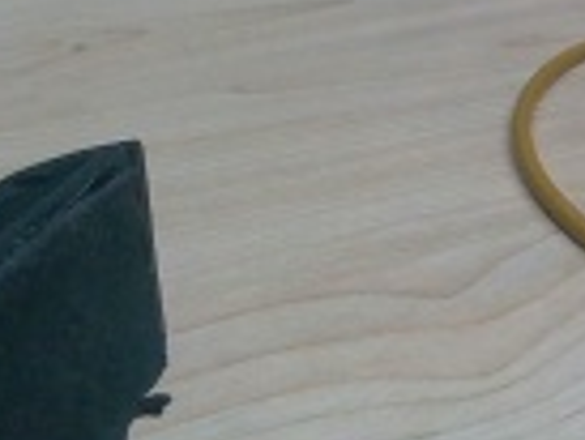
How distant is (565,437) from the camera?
0.17m

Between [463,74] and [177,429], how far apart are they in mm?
152

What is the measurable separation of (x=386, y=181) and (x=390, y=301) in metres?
0.05

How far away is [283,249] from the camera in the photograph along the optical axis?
0.720 feet

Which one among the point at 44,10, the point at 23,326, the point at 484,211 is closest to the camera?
the point at 23,326

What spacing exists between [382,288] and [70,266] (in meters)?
0.13

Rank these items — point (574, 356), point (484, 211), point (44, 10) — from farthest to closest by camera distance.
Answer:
point (44, 10)
point (484, 211)
point (574, 356)

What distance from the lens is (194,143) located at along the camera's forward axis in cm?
26.0

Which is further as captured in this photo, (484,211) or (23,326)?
(484,211)

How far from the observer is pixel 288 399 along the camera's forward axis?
182 mm

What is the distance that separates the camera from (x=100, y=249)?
0.285ft

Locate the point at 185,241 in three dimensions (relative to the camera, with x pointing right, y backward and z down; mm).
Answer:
(-23, -225, 5)

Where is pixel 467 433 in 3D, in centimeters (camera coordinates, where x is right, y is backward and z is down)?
(3.2, -17.0, 3.9)

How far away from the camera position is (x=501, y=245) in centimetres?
21.3

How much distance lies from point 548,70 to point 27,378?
0.748 feet

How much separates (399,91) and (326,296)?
94 mm

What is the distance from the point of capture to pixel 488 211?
225mm

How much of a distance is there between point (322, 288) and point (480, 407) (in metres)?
0.05

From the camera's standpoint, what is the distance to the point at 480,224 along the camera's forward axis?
0.22 meters

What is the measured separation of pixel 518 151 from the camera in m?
0.24

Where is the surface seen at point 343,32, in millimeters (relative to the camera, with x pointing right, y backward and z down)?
(18, -313, -63)
